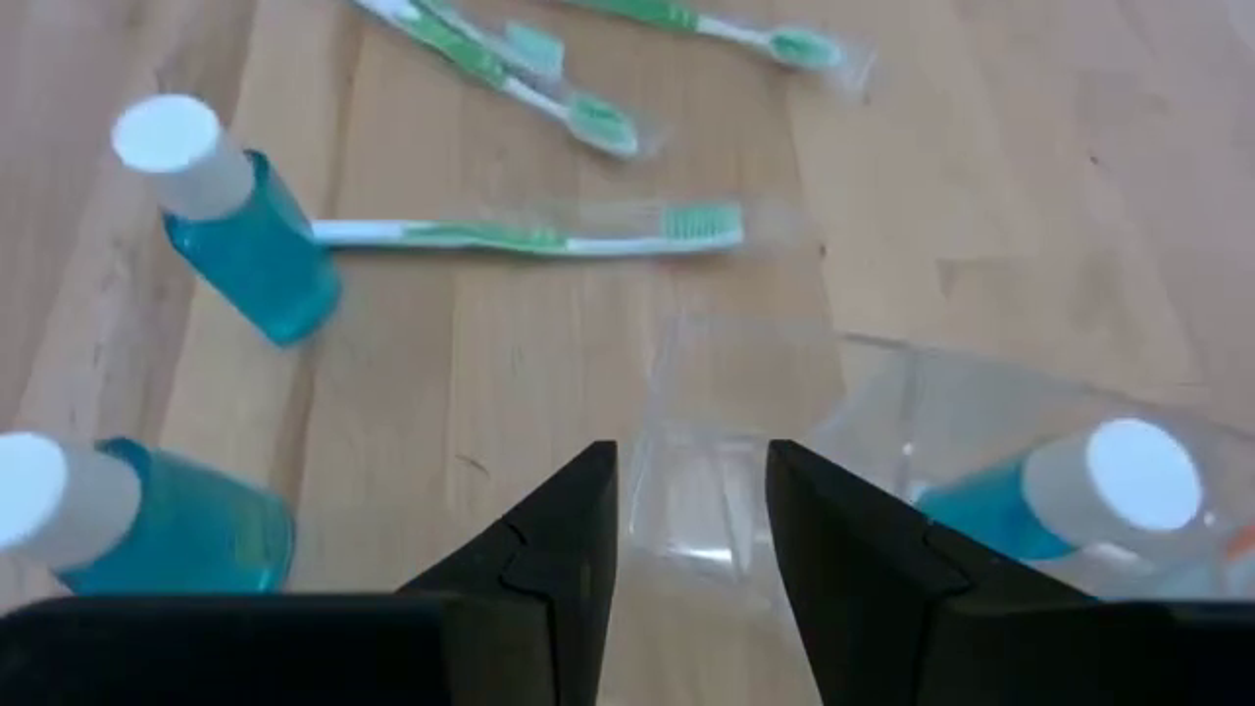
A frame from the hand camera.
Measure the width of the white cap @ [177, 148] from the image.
It's about 0.021 metres across.
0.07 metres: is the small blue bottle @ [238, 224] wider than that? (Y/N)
N
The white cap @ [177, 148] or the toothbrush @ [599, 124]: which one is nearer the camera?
The white cap, I think.
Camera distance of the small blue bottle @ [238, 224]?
Maybe 0.165 metres.
